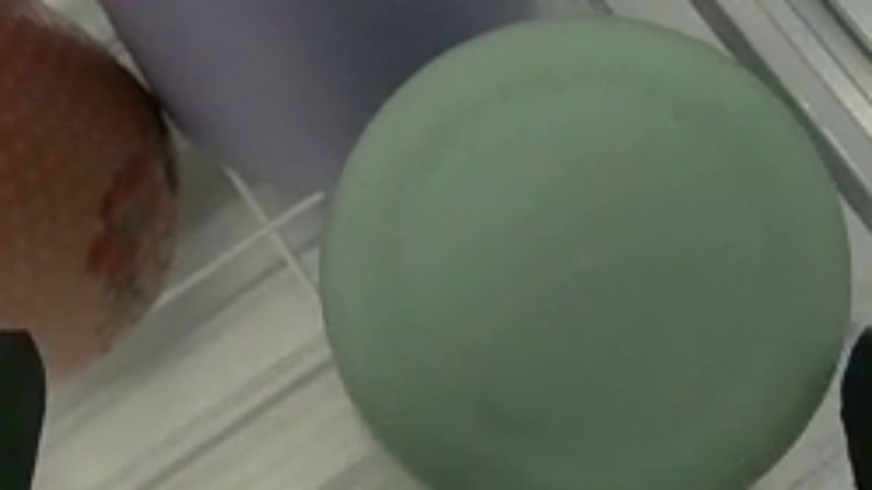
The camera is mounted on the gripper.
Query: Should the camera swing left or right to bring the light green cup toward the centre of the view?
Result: right
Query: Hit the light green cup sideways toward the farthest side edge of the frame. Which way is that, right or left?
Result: left
